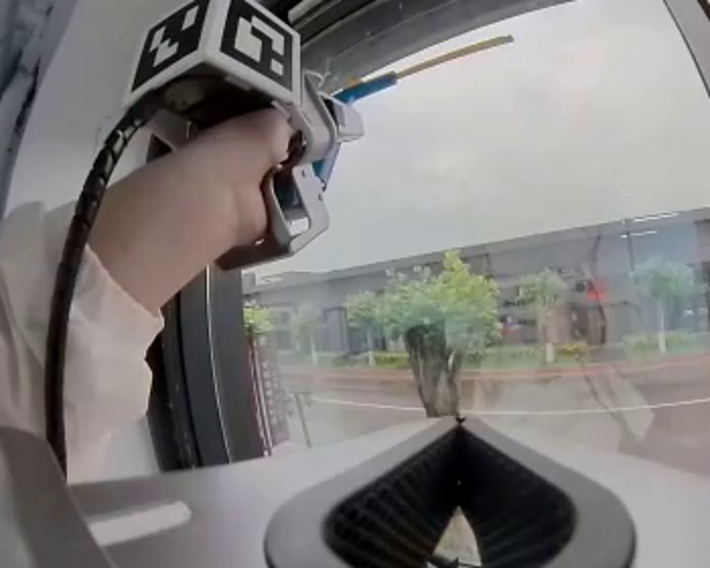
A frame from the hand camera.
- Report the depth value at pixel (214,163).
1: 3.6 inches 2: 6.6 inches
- 2: 6.6 inches
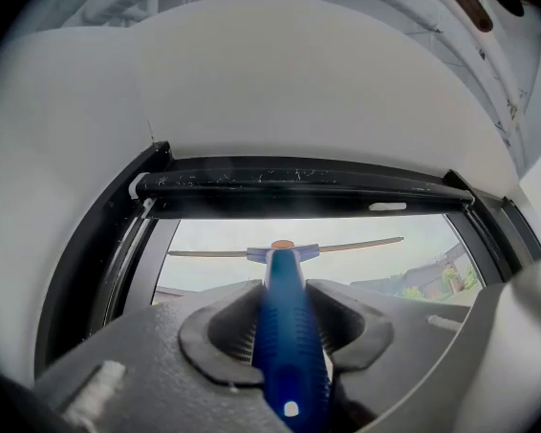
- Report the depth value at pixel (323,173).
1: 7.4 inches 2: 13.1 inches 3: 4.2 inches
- 1: 7.4 inches
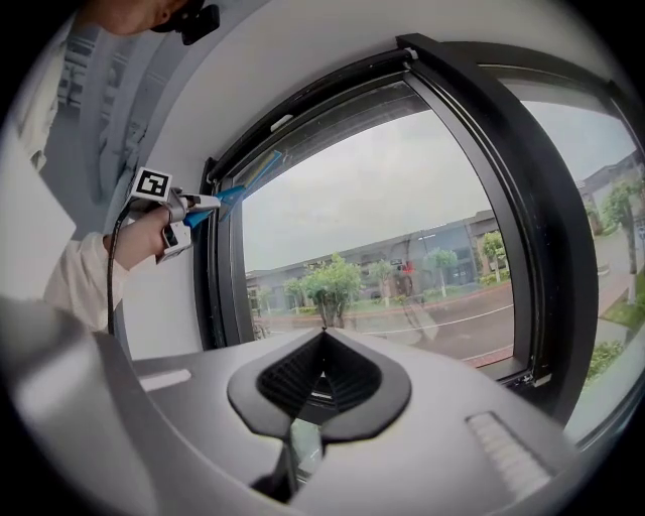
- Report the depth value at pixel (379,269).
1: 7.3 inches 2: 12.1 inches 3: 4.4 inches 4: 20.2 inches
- 2: 12.1 inches
